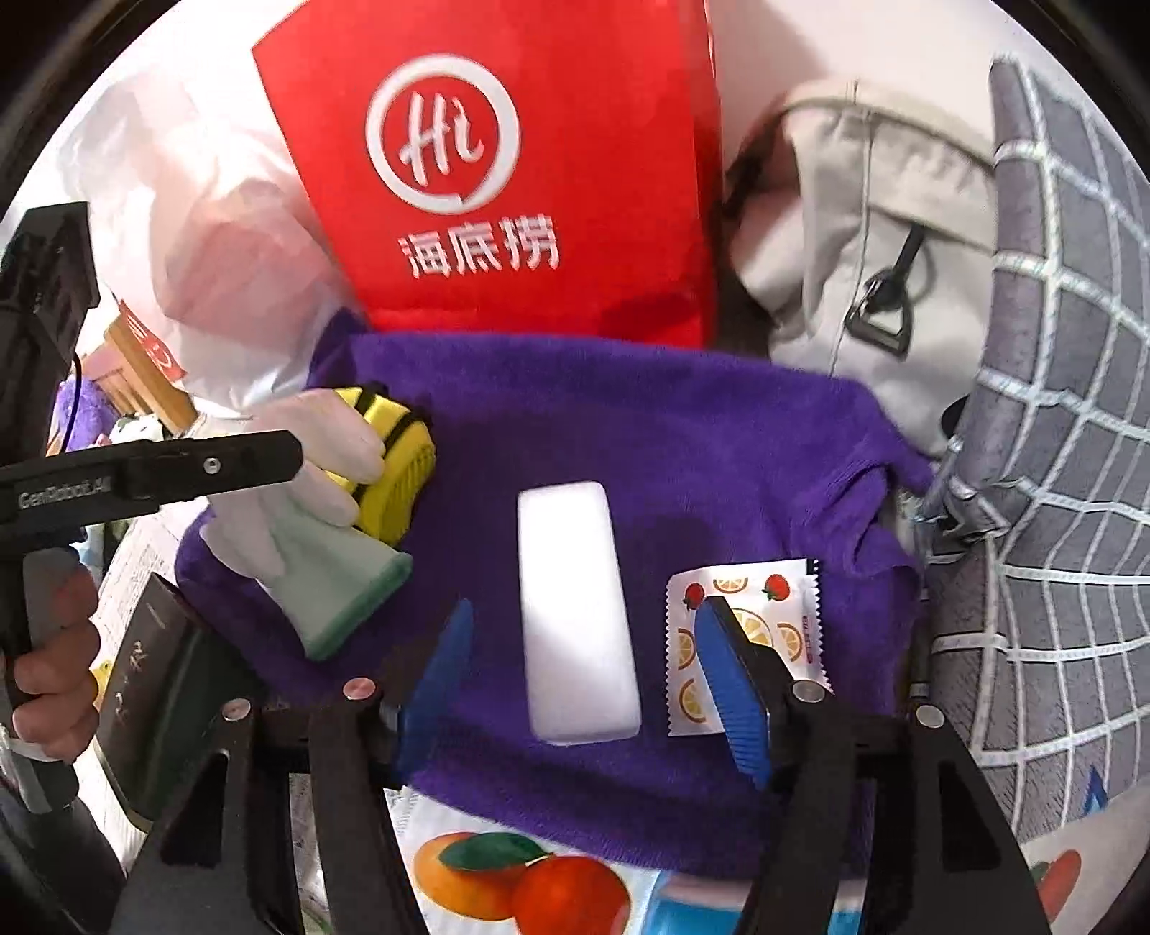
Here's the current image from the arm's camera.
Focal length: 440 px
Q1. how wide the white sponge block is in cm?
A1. Around 2.9 centimeters

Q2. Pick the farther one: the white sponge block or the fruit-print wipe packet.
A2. The fruit-print wipe packet

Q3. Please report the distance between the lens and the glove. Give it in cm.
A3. Around 17.4 centimeters

